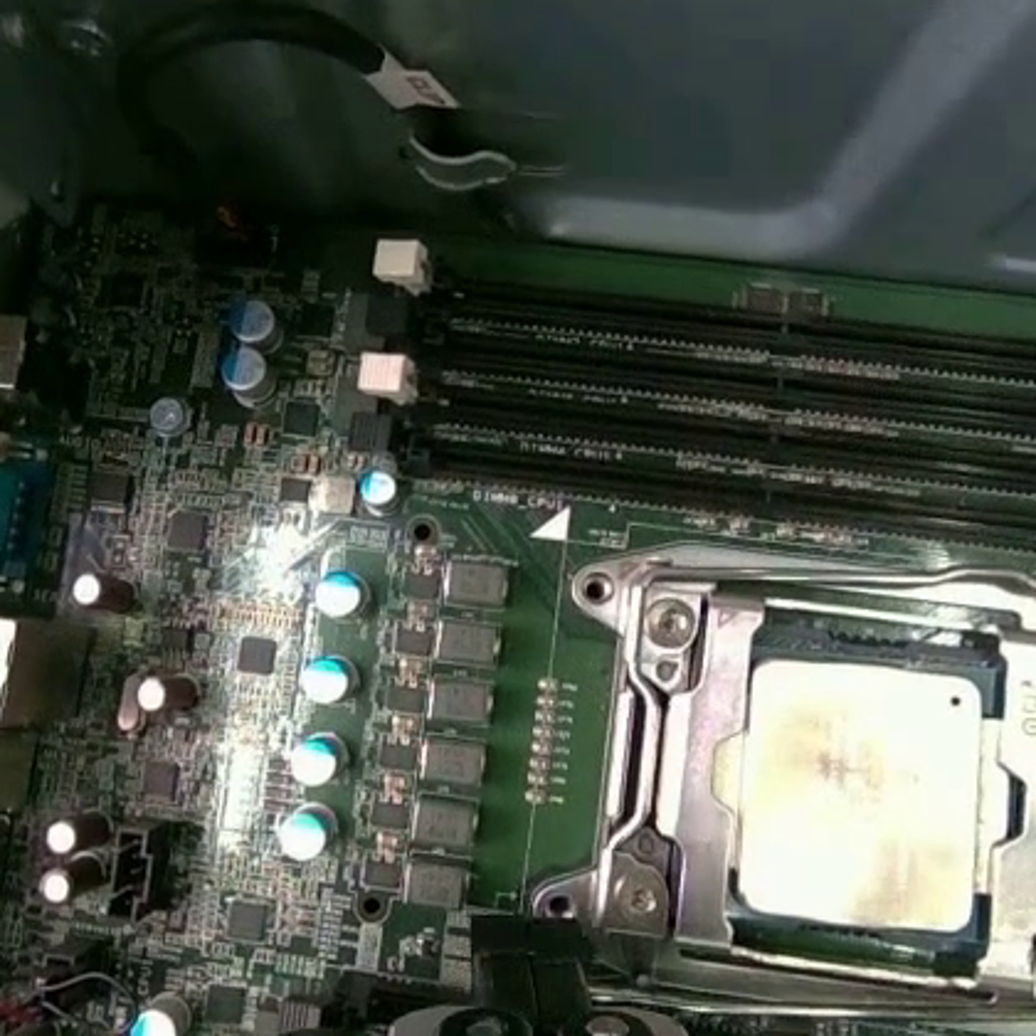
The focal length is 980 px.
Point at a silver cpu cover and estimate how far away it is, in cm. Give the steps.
Position in the image: (862, 785)
Edges: (838, 1012), (872, 571)
Size in pixels = √((872 - 838)² + (1012 - 571)²) = 442 px
Physical size ≈ 7.4 cm
Distance = focal length · physical size / size in pixels = 980 · 7.4 / 442 = 16.4 cm
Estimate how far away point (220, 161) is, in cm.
16.7
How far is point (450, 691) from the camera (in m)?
0.166
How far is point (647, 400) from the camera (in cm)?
17.6
